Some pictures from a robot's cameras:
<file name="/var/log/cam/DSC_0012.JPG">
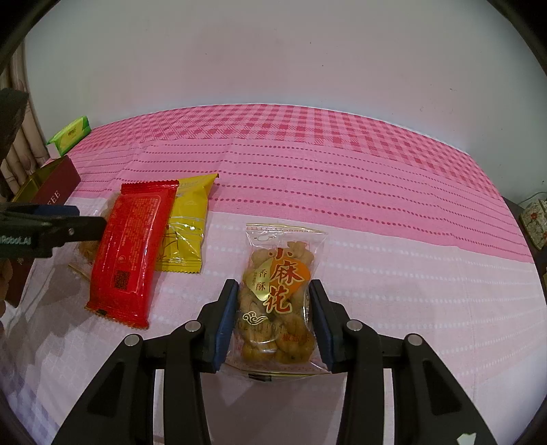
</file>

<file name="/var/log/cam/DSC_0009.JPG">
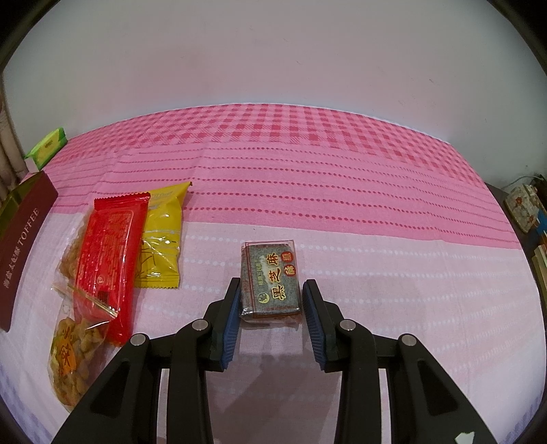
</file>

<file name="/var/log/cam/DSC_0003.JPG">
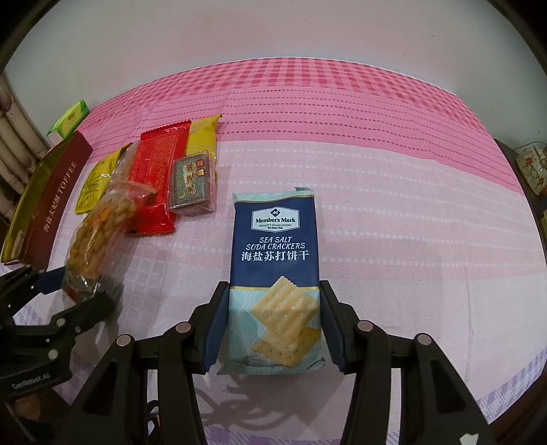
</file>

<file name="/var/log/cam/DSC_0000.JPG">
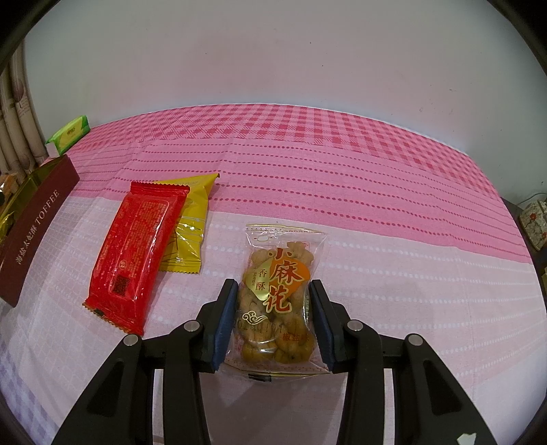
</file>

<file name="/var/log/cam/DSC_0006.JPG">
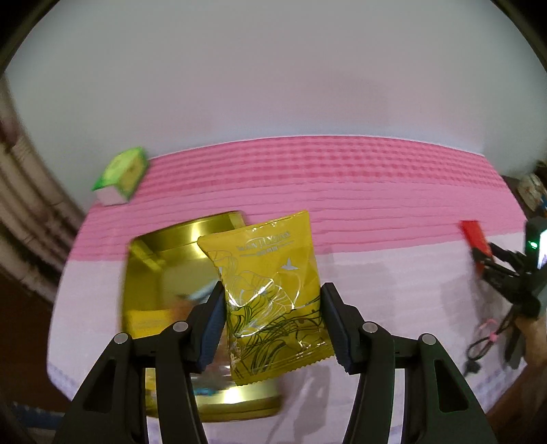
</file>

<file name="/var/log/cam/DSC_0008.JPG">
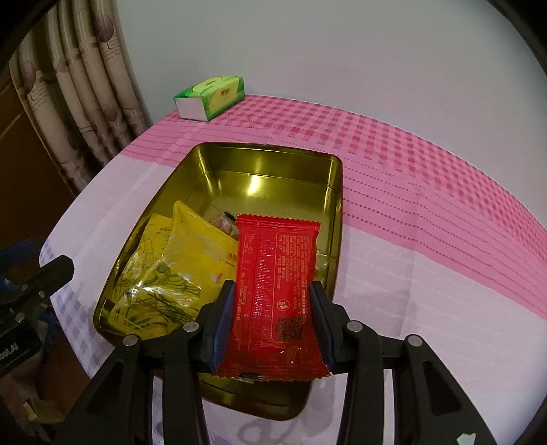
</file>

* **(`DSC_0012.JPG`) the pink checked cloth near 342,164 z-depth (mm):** 217
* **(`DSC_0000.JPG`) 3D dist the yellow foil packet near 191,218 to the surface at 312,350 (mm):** 120
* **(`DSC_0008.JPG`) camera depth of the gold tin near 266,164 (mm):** 242
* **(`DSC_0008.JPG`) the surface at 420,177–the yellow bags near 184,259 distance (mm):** 329
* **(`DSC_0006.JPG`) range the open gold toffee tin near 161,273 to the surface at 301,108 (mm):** 411
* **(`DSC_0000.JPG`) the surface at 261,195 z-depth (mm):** 183
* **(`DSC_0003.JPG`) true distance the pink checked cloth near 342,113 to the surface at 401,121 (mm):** 80
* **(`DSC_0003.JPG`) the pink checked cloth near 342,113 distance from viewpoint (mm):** 207
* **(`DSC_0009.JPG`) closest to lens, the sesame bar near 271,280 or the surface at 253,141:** sesame bar near 271,280
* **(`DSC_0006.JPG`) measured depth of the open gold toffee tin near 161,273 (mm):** 269
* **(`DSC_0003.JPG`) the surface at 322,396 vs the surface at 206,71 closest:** surface at 322,396
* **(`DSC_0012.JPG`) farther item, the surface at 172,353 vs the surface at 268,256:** surface at 268,256
